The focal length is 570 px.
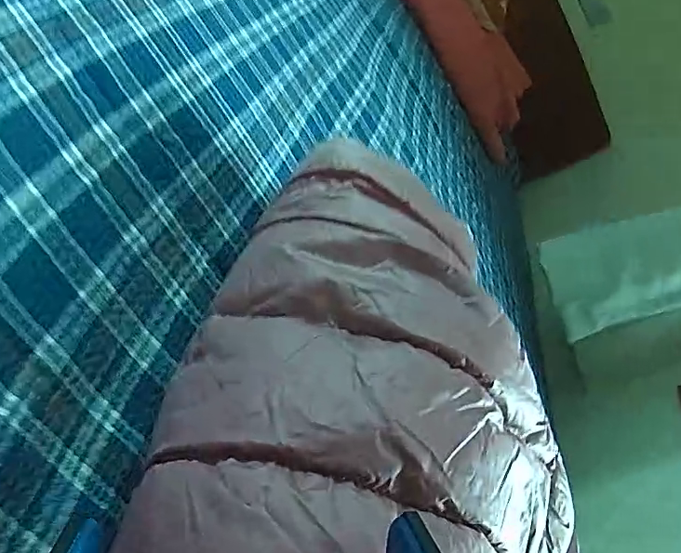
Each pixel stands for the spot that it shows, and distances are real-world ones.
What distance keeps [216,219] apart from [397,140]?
34.3cm

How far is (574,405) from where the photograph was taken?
107.5 centimetres

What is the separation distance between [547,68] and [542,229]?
20.13 inches

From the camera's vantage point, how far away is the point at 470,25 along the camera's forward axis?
49.70 inches

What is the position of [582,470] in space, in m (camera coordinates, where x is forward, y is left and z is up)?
(0.948, -0.456, -0.330)

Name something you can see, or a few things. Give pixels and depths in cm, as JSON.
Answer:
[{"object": "dark wooden headboard", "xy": [543, 42], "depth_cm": 160.5}]

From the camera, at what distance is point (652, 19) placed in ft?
5.11

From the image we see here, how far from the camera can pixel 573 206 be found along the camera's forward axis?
1689 millimetres

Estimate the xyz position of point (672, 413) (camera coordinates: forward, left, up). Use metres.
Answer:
(0.942, -0.639, -0.221)

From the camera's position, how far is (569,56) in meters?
1.63

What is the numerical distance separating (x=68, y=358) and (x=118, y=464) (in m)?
0.04

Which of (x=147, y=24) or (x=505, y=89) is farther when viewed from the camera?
(x=505, y=89)

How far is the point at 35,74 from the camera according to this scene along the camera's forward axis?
0.619ft

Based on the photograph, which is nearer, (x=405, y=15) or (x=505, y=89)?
(x=405, y=15)

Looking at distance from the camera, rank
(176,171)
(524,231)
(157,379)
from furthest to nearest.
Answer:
1. (524,231)
2. (176,171)
3. (157,379)

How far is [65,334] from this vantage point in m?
0.17

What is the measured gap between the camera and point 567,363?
116.6 cm

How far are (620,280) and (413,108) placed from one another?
44.3 centimetres
